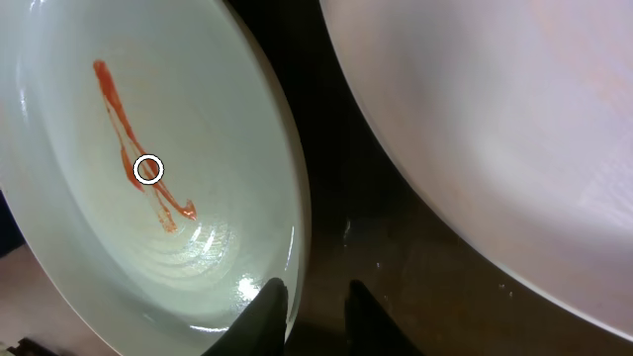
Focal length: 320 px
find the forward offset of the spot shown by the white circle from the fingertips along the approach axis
5.7 cm

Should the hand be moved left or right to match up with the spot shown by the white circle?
Left

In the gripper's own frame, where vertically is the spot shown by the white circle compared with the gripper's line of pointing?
Up 1.5 cm

